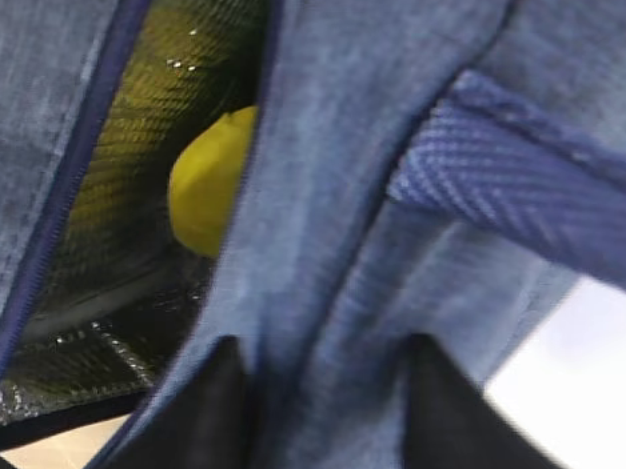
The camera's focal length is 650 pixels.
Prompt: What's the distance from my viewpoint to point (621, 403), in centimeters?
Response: Approximately 25.4 centimeters.

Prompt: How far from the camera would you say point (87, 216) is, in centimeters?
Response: Approximately 20.7 centimeters.

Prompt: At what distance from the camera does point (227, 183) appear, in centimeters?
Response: Approximately 20.8 centimeters.

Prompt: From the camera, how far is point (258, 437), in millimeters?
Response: Approximately 112 millimeters.

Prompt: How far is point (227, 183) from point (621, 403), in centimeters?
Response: Approximately 17.5 centimeters.

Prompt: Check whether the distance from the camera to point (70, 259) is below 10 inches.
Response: Yes.

